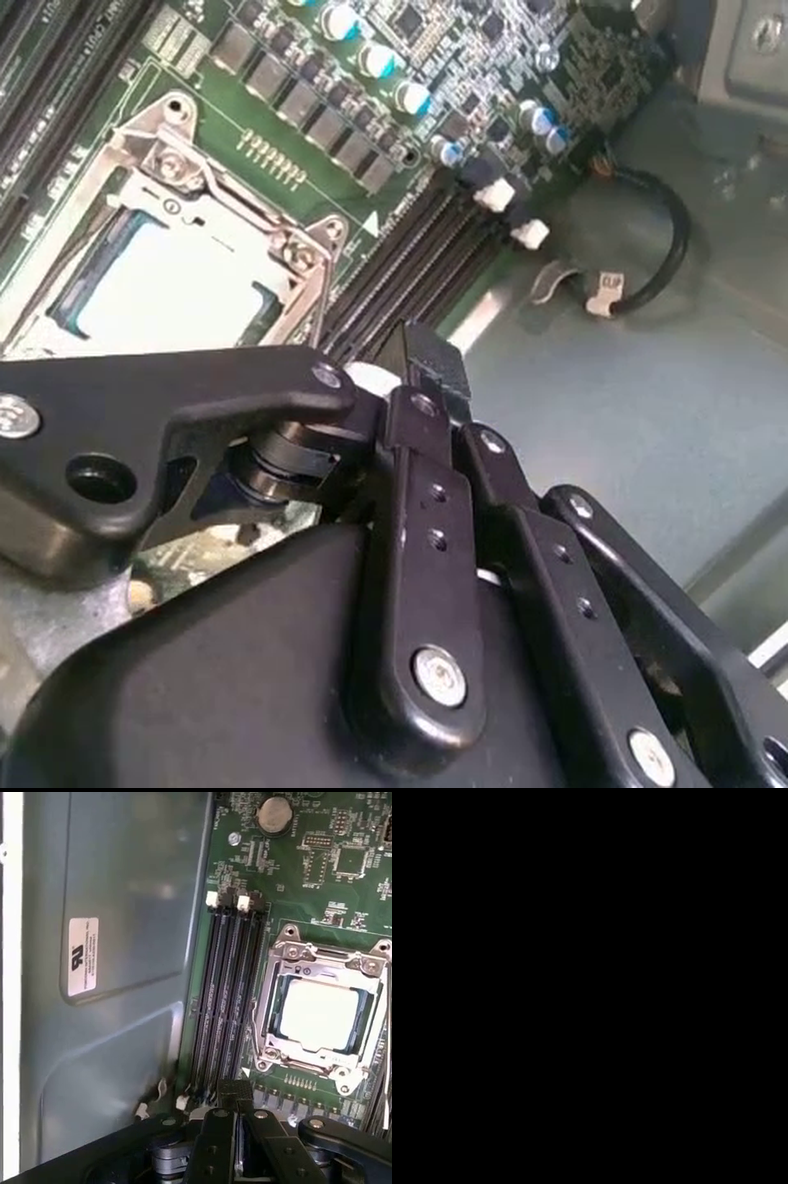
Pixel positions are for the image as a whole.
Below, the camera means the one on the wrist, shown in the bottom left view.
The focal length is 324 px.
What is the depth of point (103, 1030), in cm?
15.2
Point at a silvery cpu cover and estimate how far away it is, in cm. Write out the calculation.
Position in the image: (327, 959)
Edge pixels: (262, 986), (383, 1023)
Apparent span = √((383 − 262)² + (1023 − 986)²) = 127 px
Real span ≈ 7.7 cm
Depth = focal length × real span / apparent span = 324 × 7.7 / 127 = 19.6 cm
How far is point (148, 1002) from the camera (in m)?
0.188
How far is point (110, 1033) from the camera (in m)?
0.158
